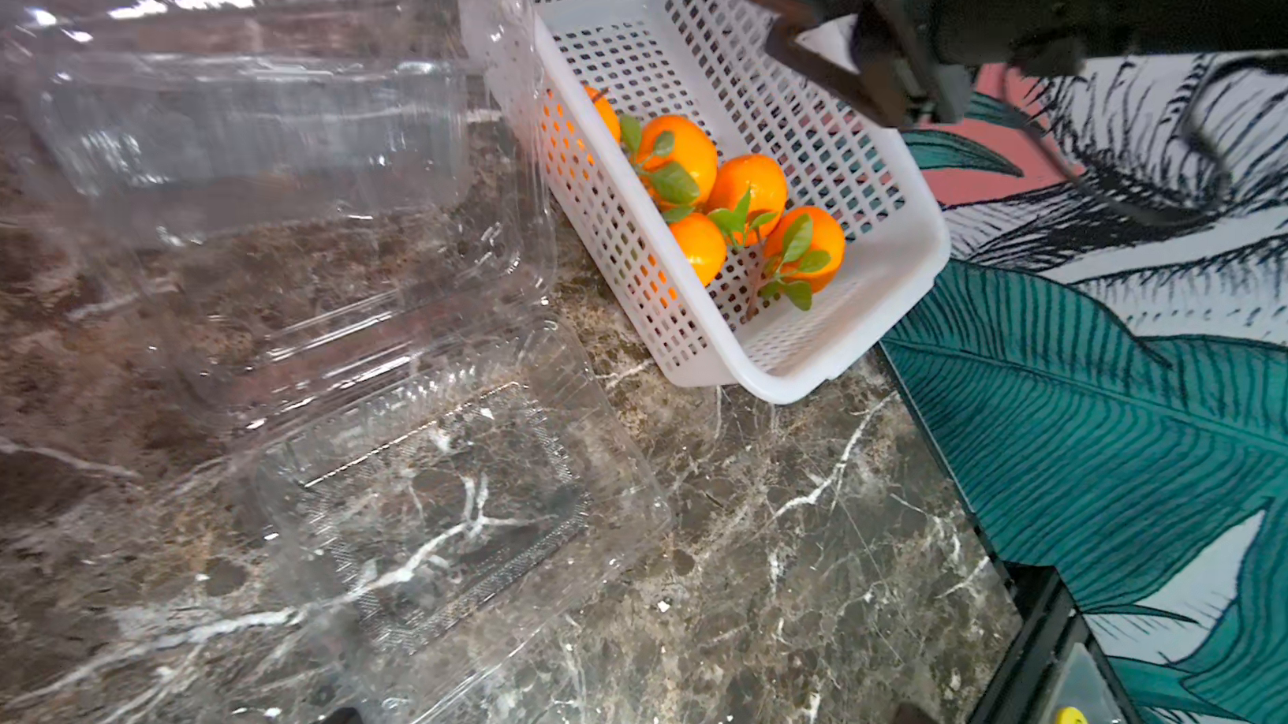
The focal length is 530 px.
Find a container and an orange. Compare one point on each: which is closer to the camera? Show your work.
Container: at (654, 39), depth: about 44.9 cm
Orange: at (696, 233), depth: about 34.1 cm
Comparison: 34.1 < 44.9
Answer: orange
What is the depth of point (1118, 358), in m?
0.429
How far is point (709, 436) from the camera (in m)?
0.386
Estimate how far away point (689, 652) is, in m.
0.337
